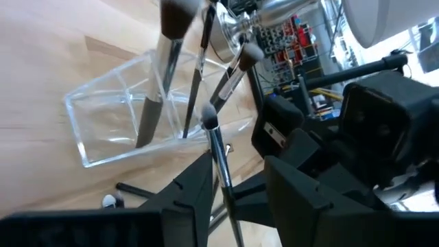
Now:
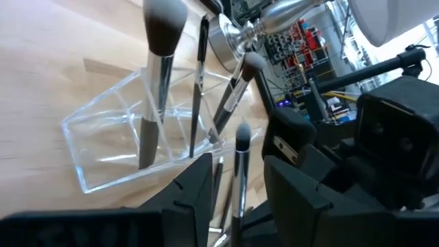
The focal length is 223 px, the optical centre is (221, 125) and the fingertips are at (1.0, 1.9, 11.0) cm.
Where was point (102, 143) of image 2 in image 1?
[102, 120]
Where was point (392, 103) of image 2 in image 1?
[375, 92]
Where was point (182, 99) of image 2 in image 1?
[178, 84]
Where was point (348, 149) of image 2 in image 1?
[332, 135]
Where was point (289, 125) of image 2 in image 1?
[280, 111]
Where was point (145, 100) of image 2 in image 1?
[150, 81]
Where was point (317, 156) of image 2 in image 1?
[305, 138]
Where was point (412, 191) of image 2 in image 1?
[384, 171]
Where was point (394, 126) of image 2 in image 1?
[374, 114]
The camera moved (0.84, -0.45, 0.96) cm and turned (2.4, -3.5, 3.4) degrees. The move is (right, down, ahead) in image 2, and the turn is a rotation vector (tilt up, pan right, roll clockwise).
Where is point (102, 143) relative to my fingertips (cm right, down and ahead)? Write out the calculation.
In image 1: (102, 120)
Lens distortion: small
With the camera's turn undone = (102, 120) rotated by (-2.4, 3.5, -3.4) degrees = (119, 136)
Parallax in x = 119 - 102 = 17 px
Pixels from centre = 119 - 221 = -102 px
Depth = (focal length * move right - pixels from centre * move ahead) / parallax = (223 * 0.84 - (-102) * 0.96) / 17 = (187.32 - (-97.92)) / 17 = 285.24 / 17 = 16.8 cm
Right of the camera = (x - centre x) * depth / focal length = (102 - 221) * 16.8 / 223 = -9.0 cm
Down from the camera = (y - centre y) * depth / focal length = (143 - 125) * 16.8 / 223 = 1.4 cm
Offset = (right, down, depth) - fingertips = (-9.0, 1.4, 16.8) - (1.0, 1.9, 11.0) = (-10.0, -0.5, 5.8) cm
Would the fingertips close on that exact spot? no
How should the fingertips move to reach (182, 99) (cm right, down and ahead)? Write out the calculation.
In image 1: (178, 84)
Lens distortion: small
With the camera's turn undone = (178, 84) rotated by (-2.4, 3.5, -3.4) degrees = (190, 96)
Parallax in x = 190 - 182 = 8 px, too small to triangulate
Estimated depth ≈ 28.7 cm
Right of the camera = (x - centre x) * depth / focal length = (182 - 221) * 28.7 / 223 = -5.0 cm
Down from the camera = (y - centre y) * depth / focal length = (99 - 125) * 28.7 / 223 = -3.3 cm
Offset = (right, down, depth) - fingertips = (-5.0, -3.3, 28.7) - (1.0, 1.9, 11.0) = (-6.0, -5.2, 17.7) cm
Would the fingertips close on that exact spot? no
